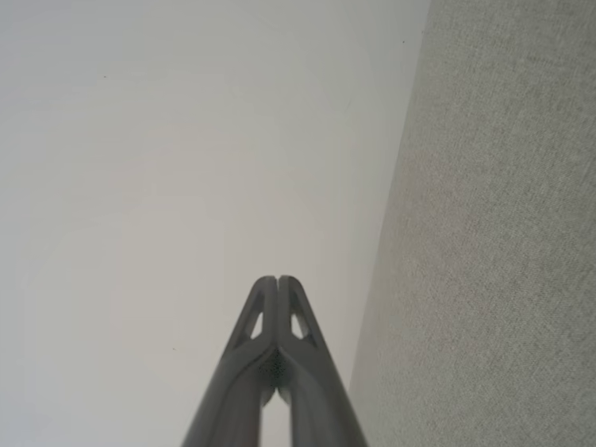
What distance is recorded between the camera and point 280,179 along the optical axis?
60.7 centimetres

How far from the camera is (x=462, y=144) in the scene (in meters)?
0.25

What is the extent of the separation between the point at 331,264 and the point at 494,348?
1.580 ft

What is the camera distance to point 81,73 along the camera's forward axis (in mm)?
498

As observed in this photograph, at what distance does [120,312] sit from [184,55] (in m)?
0.46

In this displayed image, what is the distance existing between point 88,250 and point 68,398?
0.37 metres

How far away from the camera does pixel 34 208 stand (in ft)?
1.89

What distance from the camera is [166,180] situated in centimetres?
58.5

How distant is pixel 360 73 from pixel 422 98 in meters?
0.26

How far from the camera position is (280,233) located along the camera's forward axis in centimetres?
65.1

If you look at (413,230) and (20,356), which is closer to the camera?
(413,230)

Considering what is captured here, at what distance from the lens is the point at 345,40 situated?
530 millimetres

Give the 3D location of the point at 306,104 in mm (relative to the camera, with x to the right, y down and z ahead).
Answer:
(12, -171, 561)

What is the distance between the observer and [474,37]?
0.797 ft

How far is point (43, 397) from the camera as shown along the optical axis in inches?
29.86

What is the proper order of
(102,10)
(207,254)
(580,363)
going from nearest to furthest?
(580,363)
(102,10)
(207,254)

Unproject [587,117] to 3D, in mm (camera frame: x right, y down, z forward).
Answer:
(115, -42, 158)

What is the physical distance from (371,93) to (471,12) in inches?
12.54

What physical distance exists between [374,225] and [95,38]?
1.613 ft

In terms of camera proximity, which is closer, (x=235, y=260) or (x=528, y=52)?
(x=528, y=52)

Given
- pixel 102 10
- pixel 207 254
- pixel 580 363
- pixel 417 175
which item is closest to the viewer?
pixel 580 363

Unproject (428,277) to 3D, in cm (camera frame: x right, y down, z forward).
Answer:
(9.7, 4.0, 29.9)

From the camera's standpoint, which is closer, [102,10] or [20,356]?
[102,10]
